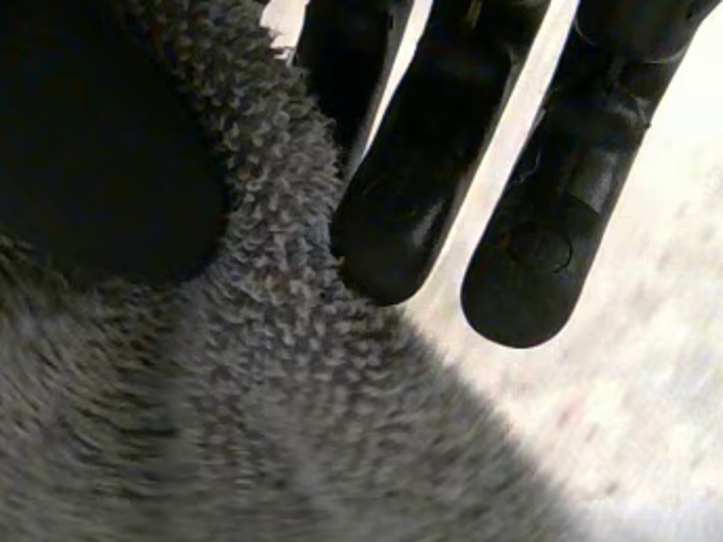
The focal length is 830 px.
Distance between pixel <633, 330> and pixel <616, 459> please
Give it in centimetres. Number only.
9.9

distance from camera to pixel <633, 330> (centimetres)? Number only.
62.6

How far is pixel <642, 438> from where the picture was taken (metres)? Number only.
0.585

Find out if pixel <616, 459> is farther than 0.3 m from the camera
yes

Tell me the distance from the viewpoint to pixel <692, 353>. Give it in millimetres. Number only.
612

